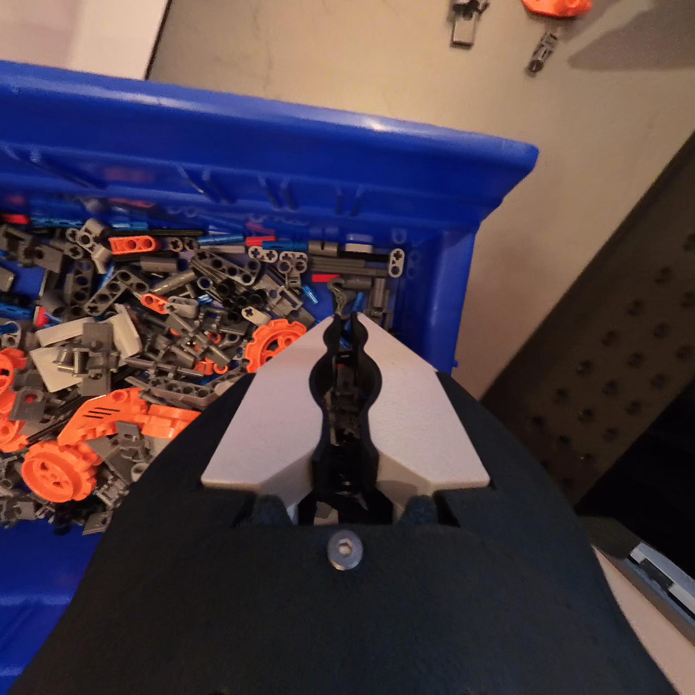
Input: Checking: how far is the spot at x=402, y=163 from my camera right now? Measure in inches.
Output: Around 3.0 in.
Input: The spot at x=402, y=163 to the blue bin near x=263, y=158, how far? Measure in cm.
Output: Approximately 3.7 cm.
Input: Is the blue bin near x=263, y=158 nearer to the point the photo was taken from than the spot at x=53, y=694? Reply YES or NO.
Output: NO
